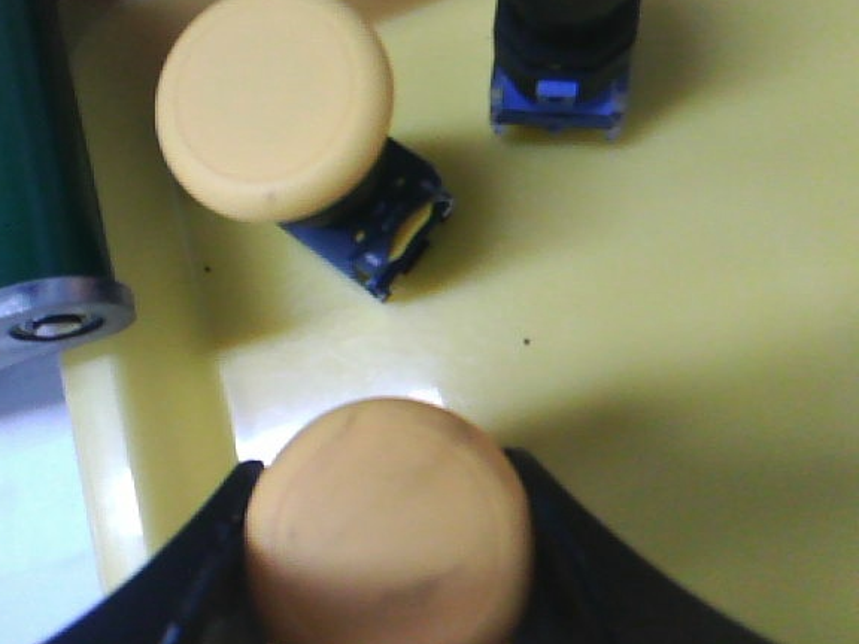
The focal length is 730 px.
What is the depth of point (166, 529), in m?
0.158
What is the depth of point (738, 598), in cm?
16.1
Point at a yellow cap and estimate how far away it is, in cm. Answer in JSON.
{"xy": [273, 94], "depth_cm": 11.4}
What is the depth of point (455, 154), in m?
0.188
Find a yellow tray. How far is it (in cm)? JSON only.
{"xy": [636, 306], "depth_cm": 17.4}
